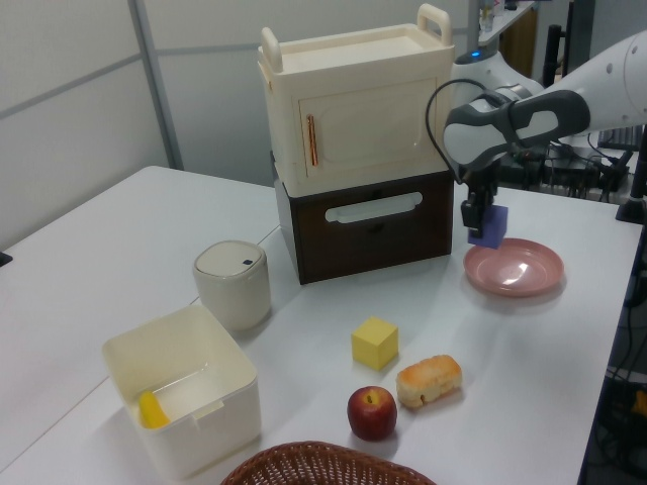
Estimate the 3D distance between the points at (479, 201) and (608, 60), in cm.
42.6
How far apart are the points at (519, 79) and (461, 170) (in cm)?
20.7
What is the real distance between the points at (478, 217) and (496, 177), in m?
0.086
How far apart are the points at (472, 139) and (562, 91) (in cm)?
16.0
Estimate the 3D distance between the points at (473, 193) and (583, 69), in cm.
38.2
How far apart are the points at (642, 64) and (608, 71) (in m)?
0.049
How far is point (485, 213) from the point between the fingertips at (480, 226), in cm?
3.0
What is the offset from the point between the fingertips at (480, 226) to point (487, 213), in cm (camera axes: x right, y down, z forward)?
1.6, -2.6, 0.6
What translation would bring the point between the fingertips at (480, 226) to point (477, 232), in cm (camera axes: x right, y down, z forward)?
-1.5, 1.3, -3.7
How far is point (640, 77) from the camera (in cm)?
69.9
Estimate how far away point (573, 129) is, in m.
0.785
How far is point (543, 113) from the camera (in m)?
0.800
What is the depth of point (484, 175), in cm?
109.8
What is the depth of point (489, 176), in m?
1.102
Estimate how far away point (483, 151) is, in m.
0.909
